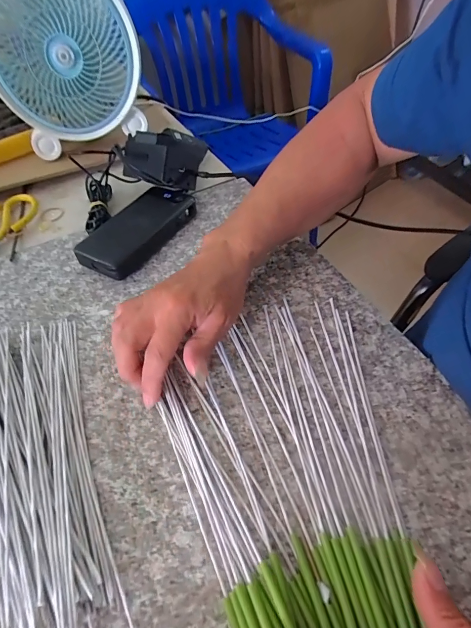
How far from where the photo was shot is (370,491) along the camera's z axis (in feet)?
0.787

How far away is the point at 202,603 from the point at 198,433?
4.25 inches

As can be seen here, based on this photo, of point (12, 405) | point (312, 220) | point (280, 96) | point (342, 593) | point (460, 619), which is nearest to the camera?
point (460, 619)

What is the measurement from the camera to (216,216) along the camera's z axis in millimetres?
459

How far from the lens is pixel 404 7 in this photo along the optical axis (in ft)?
4.715

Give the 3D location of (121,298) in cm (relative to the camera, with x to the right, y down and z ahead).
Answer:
(-12.7, -1.6, 37.1)

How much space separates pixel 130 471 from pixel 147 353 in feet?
0.299

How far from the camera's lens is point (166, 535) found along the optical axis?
22.4 cm

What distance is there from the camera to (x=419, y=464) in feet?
0.823

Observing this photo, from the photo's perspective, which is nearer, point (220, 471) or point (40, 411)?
point (220, 471)

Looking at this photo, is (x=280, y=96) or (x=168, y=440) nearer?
(x=168, y=440)

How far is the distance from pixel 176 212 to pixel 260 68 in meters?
1.213

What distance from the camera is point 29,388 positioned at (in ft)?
0.953

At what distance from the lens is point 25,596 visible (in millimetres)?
184

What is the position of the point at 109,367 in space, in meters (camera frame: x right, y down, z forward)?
(-0.119, 0.052, 0.312)

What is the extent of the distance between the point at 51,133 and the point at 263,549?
2.017ft

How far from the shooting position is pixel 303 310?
1.145 feet

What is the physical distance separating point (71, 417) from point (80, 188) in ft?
1.289

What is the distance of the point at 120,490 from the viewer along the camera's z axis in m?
0.243

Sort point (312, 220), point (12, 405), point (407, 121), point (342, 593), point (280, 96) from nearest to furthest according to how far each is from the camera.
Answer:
1. point (342, 593)
2. point (12, 405)
3. point (407, 121)
4. point (312, 220)
5. point (280, 96)

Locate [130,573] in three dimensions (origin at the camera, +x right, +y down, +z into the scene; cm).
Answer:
(-6.9, 17.1, 21.0)

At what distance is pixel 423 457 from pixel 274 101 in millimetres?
1504

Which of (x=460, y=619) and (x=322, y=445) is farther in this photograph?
(x=322, y=445)
